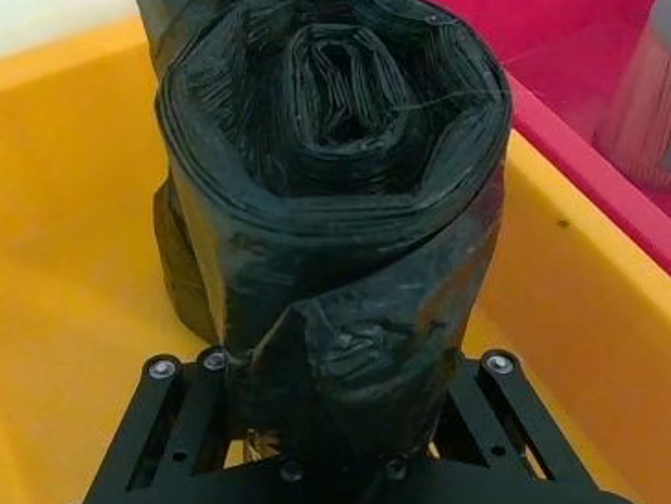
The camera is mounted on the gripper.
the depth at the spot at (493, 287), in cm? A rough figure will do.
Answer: Roughly 24 centimetres.
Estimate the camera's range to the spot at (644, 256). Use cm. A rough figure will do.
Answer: Roughly 19 centimetres from the viewpoint.
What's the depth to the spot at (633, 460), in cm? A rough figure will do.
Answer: It's roughly 21 centimetres from the lens.
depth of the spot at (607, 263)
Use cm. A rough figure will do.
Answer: Looks like 19 centimetres.
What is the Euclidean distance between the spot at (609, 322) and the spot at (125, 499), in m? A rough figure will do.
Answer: Roughly 0.14 metres.
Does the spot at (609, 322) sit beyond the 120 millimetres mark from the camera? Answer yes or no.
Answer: yes
